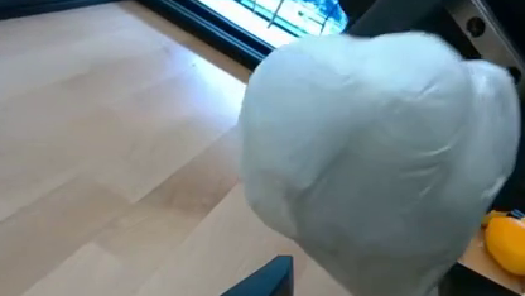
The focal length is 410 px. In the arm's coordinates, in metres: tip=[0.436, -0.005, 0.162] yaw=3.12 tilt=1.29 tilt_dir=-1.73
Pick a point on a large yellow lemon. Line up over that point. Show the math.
Large yellow lemon: pixel (518, 251)
Where the gripper would land: below the picture
Offset right in the picture ≈ 0.302 m
Offset up in the picture ≈ 0.257 m
Picture right, in the arm's axes = (cos(yaw), sin(yaw)) = (cos(3.12), sin(3.12)) = (-1.000, 0.022)
Picture up, in the arm's axes = (-sin(yaw), cos(yaw)) = (-0.022, -1.000)
Move = offset right × picture right + offset up × picture up = 0.302 × (-1.000, 0.022) + 0.257 × (-0.022, -1.000) = (-0.308, -0.250) m
Target = tip + move = (0.436, -0.005) + (-0.308, -0.250) = (0.128, -0.255) m
Distance to move = √((-0.308)² + (-0.250)²) = 0.397 m
Already lined up (within 0.02 m)? 0.397 ≥ 0.02, so no
